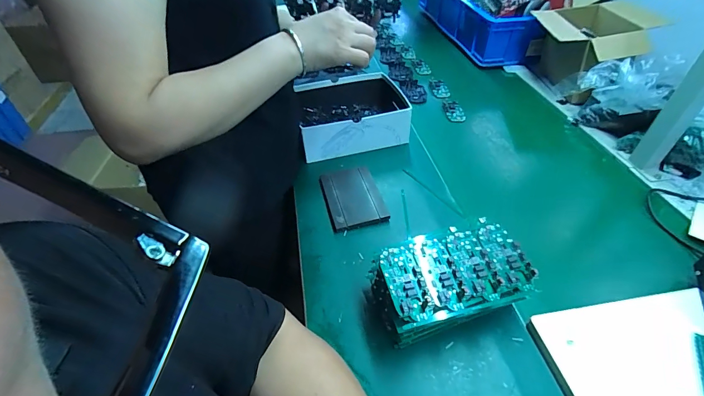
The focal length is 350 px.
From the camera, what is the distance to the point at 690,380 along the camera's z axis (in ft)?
1.364

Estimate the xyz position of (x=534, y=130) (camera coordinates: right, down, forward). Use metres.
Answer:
(0.502, -0.184, 0.961)

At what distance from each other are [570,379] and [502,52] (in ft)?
3.162

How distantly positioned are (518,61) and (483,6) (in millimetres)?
205

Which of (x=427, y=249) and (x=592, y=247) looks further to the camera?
(x=592, y=247)

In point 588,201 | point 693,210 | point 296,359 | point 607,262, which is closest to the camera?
point 296,359

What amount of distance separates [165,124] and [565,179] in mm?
931

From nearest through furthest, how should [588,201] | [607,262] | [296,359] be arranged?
[296,359] → [607,262] → [588,201]

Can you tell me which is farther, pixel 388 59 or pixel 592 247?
pixel 388 59

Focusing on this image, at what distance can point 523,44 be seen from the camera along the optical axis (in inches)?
41.39

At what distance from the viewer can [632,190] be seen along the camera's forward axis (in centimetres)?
75.2

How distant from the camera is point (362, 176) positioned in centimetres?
69.9

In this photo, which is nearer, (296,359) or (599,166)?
(296,359)

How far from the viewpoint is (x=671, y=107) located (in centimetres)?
68.6

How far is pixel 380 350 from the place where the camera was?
0.462 meters

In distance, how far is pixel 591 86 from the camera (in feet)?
2.596

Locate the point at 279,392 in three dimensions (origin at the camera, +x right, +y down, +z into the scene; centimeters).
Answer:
(-7.7, 20.8, 37.5)

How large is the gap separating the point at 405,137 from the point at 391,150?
0.041m

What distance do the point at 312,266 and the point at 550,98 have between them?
2.687 feet

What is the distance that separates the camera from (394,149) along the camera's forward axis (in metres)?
0.772

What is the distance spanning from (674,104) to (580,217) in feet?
1.031

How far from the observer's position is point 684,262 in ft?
2.046

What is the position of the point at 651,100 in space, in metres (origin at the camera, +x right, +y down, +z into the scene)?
(0.654, -0.214, 0.766)
